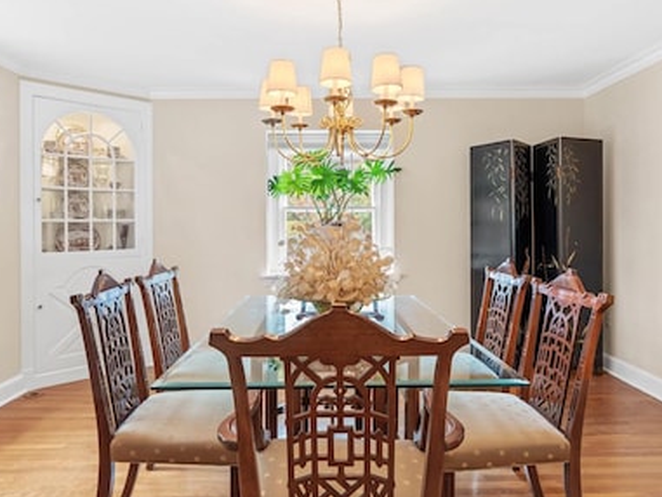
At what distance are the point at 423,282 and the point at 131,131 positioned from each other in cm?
277

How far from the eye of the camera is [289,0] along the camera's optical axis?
316 centimetres

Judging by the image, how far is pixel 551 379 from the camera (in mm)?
2249

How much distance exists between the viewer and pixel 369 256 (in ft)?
7.51

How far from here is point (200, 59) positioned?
4241 mm

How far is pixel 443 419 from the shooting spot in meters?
1.41

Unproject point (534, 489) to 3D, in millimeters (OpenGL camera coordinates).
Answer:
(880, -1041, -2592)

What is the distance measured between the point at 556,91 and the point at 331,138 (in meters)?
2.92

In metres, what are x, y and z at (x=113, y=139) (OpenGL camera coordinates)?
(-1.79, 0.89, -4.96)

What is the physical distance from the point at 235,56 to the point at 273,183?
3.60 ft

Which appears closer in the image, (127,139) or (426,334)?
(426,334)

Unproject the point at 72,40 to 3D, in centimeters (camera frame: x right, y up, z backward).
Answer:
(-165, 132, -383)

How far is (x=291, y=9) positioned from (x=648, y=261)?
3011 millimetres

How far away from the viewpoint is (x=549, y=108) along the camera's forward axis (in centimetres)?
514

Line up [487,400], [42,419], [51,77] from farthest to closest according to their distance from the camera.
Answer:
[51,77]
[42,419]
[487,400]

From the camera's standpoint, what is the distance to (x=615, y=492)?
266cm

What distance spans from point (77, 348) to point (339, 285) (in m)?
3.33

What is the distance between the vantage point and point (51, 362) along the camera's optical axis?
4618 millimetres

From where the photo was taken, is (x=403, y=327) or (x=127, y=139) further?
(x=127, y=139)

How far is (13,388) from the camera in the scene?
14.0 ft

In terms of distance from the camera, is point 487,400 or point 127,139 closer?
point 487,400

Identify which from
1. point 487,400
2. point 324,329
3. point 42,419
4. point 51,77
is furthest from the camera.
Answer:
point 51,77

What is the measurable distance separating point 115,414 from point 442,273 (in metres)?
3.48
